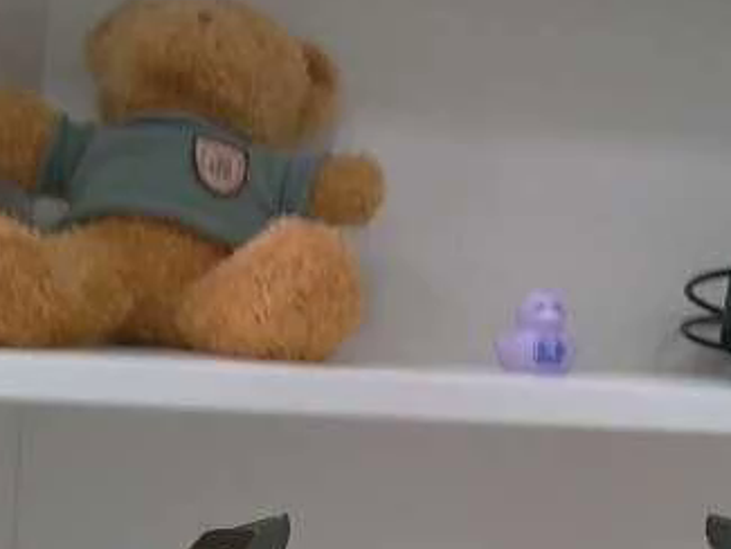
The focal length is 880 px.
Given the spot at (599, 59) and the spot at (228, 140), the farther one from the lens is the spot at (599, 59).
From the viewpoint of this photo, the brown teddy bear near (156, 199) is 0.468 m away.
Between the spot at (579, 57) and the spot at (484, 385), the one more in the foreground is the spot at (484, 385).
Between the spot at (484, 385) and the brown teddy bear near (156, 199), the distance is 0.207 m.
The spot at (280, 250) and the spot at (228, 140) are 0.123 m apart.
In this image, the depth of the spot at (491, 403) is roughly 0.360 m.
